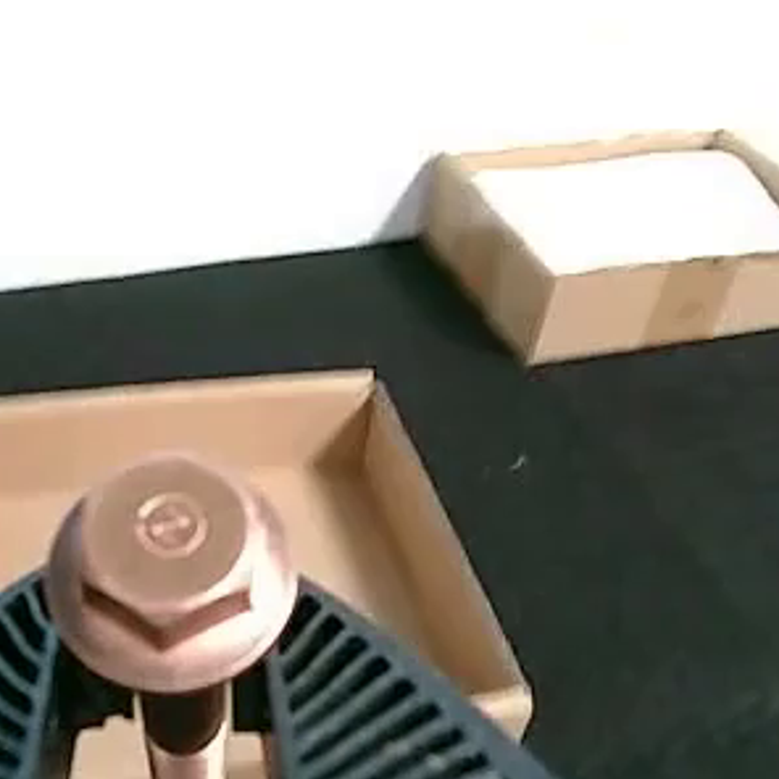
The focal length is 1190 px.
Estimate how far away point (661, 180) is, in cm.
58.7
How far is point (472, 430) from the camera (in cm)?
48.9
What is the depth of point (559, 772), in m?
0.370
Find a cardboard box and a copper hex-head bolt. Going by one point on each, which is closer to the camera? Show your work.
Cardboard box: pixel (646, 303), depth ≈ 51.7 cm
Copper hex-head bolt: pixel (172, 580), depth ≈ 10.0 cm
Compare the depths: 10.0 < 51.7
Answer: copper hex-head bolt
